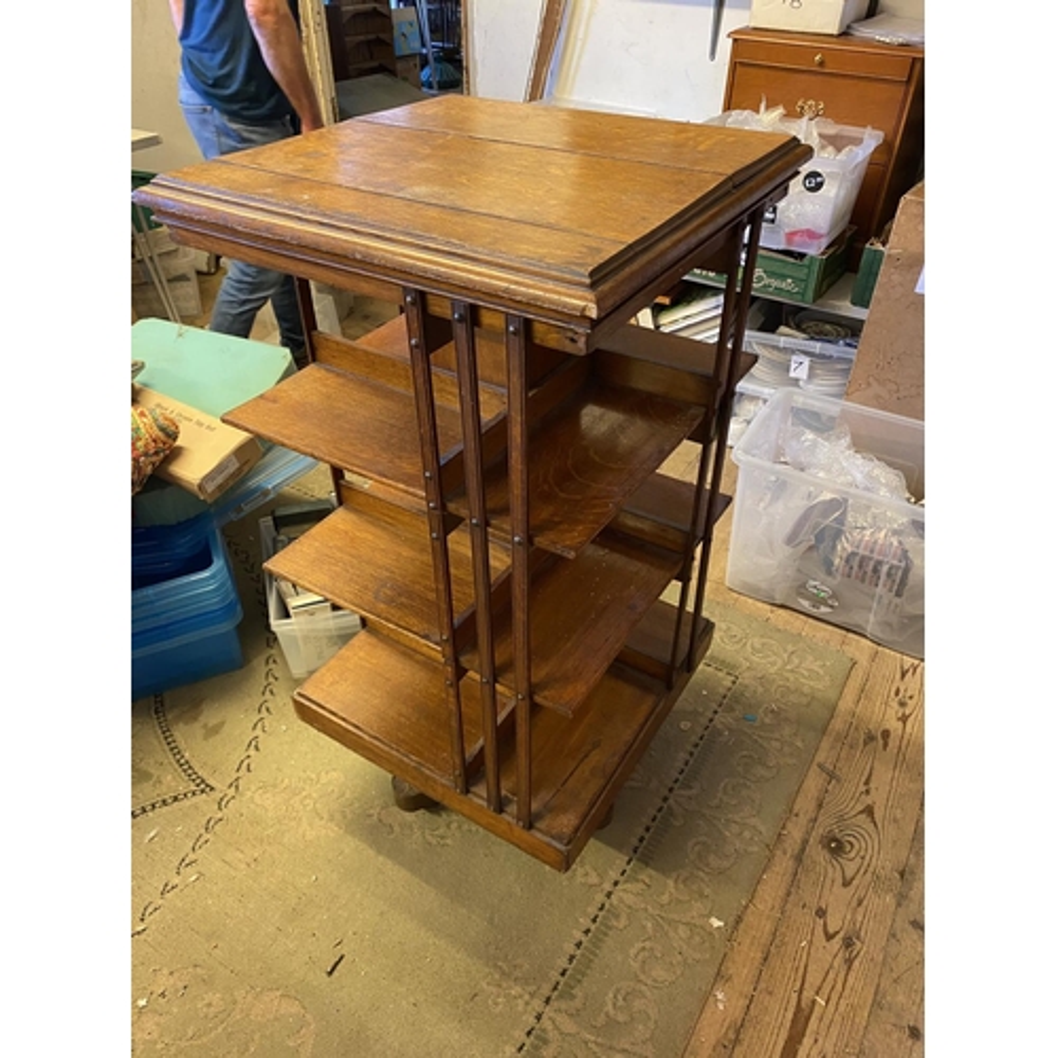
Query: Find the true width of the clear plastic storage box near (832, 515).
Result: 0.38 m
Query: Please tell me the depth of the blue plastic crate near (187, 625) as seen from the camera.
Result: 1.90 m
